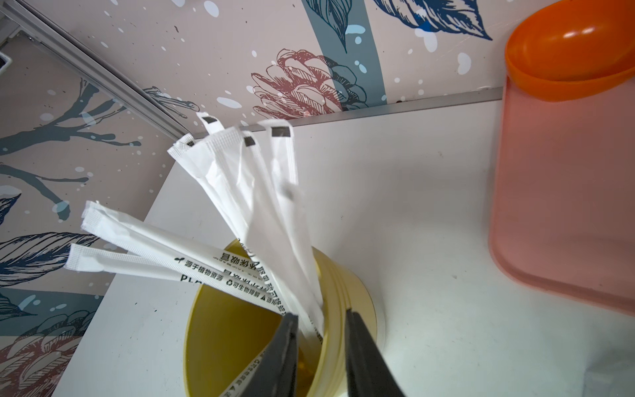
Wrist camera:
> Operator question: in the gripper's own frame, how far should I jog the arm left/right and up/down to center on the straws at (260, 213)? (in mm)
You'd move 29 mm to the left and 32 mm up.
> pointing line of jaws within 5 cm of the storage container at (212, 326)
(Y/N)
N
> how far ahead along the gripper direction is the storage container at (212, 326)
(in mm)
Approx. 49 mm.
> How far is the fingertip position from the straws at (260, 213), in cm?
Estimated at 5.4 cm.
